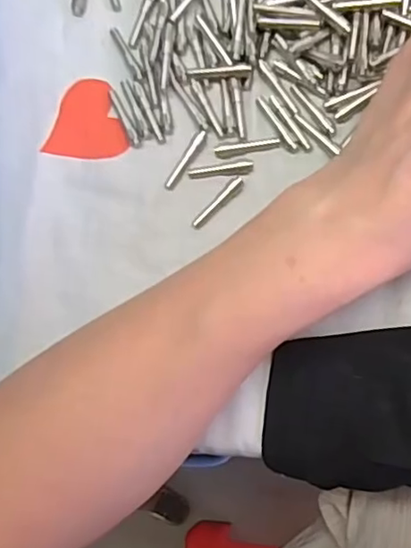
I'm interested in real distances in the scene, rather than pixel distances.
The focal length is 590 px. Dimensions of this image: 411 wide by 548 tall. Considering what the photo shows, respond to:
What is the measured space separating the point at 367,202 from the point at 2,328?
17.3cm

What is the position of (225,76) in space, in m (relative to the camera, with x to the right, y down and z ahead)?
(0.010, -0.088, 0.278)

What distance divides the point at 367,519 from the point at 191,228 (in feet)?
0.764

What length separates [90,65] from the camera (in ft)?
0.967

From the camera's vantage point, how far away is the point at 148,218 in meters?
0.276

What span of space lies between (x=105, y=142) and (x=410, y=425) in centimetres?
18.5

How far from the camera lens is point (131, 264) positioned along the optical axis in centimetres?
27.5

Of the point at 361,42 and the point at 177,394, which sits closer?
the point at 177,394

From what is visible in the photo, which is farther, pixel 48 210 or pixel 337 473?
pixel 48 210

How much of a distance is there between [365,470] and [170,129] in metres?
0.175

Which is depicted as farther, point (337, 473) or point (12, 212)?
point (12, 212)

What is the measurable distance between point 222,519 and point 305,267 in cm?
84.3

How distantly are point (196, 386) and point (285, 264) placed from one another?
0.055 meters

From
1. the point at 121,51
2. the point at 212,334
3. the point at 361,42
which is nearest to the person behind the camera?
the point at 212,334

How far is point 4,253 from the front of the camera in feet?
0.935

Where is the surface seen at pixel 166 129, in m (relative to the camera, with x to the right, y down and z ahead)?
(-0.016, -0.064, 0.280)

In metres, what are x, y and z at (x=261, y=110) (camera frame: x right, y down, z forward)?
(0.026, -0.072, 0.272)

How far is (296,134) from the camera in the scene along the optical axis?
265 mm

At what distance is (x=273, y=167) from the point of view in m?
0.267

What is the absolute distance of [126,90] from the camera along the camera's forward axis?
28.6 centimetres

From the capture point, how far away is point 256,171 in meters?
0.268

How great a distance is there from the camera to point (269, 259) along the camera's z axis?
0.691 ft

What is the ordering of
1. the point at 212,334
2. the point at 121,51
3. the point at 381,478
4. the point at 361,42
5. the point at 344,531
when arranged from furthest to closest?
the point at 344,531 → the point at 121,51 → the point at 361,42 → the point at 381,478 → the point at 212,334
